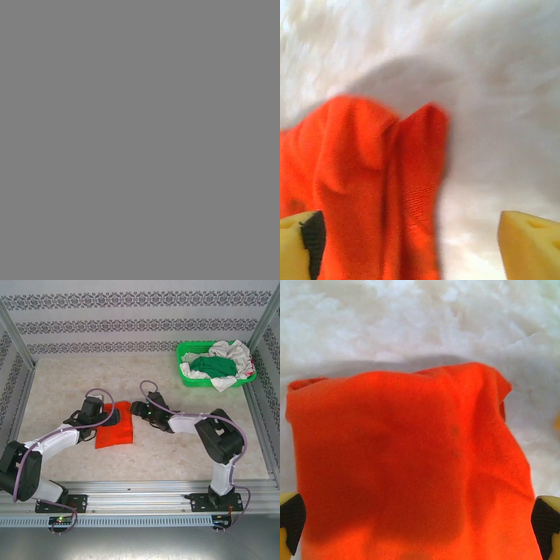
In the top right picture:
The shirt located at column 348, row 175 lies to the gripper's left.
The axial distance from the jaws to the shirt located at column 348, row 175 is 4.1 centimeters.
